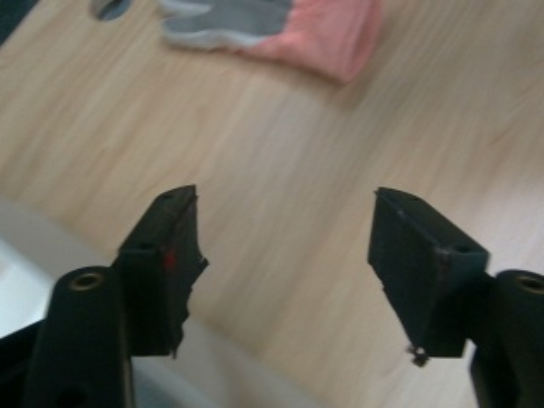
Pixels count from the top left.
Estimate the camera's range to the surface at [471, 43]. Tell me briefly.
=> About 314 mm.
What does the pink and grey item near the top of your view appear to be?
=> It appears to be a glove.
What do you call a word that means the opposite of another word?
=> A word with the opposite meaning is called an antonym.
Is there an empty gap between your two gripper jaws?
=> Yes, nothing is being held between the jaws.
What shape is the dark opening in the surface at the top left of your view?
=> It looks rounded, like a circle or an oval.
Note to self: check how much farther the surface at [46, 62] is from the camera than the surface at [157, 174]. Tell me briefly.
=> Approximately 57 mm.
